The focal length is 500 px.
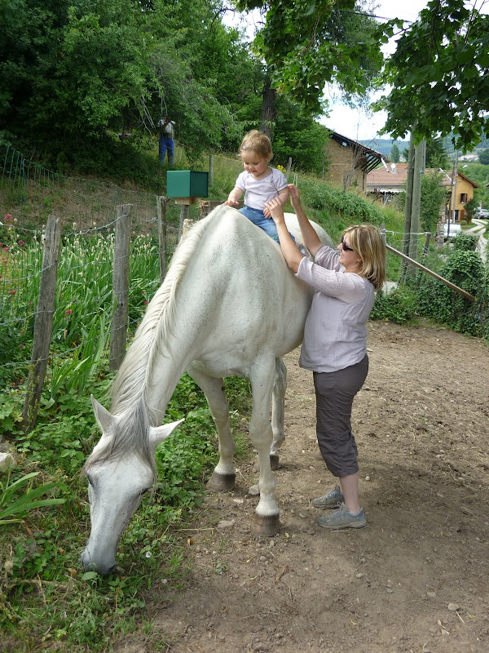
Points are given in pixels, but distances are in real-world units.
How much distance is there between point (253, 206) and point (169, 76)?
1136cm

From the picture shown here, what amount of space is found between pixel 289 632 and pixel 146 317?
1.62 meters

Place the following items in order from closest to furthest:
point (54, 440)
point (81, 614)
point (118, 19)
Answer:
point (81, 614), point (54, 440), point (118, 19)

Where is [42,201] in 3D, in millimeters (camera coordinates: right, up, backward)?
(-4319, 2679, -10617)

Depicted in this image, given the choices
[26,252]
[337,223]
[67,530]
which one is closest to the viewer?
[67,530]

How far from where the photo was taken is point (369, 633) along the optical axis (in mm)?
2322

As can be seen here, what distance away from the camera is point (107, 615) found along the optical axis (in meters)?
2.26

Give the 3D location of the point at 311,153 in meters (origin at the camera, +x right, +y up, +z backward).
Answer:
(3.74, 9.60, -27.61)

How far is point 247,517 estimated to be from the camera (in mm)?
3189

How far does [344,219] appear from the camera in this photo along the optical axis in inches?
763

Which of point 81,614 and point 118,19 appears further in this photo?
point 118,19

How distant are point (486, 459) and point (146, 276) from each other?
3.80m

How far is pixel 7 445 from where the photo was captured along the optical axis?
309 cm

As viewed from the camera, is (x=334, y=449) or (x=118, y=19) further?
(x=118, y=19)

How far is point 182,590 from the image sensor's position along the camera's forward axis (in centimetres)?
249

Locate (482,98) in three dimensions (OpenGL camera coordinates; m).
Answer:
(1.50, 1.44, -3.13)

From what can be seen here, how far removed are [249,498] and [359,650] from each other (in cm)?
129

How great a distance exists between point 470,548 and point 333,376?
4.47ft

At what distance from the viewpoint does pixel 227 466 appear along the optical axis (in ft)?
11.2

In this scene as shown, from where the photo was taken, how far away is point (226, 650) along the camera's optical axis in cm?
219

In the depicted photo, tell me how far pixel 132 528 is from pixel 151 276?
3.35 m

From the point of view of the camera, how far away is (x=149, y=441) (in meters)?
2.06

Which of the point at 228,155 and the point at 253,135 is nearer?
the point at 253,135
